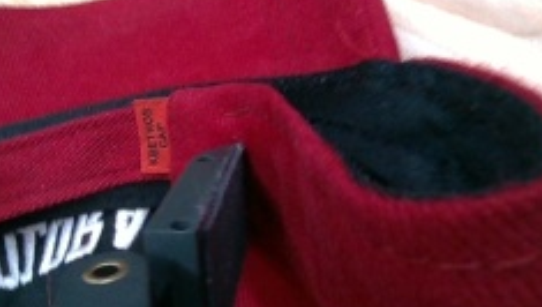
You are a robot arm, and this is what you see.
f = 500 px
What distance separates the spot at pixel 178,261 from the spot at pixel 114,125 (inches)? Round it.
Answer:
2
Of the spot at pixel 77,153 and the spot at pixel 178,261, which is a longer way from the camera?
Answer:
spot at pixel 77,153
From the camera's viewpoint, is the spot at pixel 169,5 closer in than the spot at pixel 114,125?
Answer:
no
What distance is the spot at pixel 234,162 from the camera at (inches)? Round it.
Answer:
4
What's the distance between the spot at pixel 84,227 and the spot at pixel 169,5 (inches)? Round it.
Answer:
4
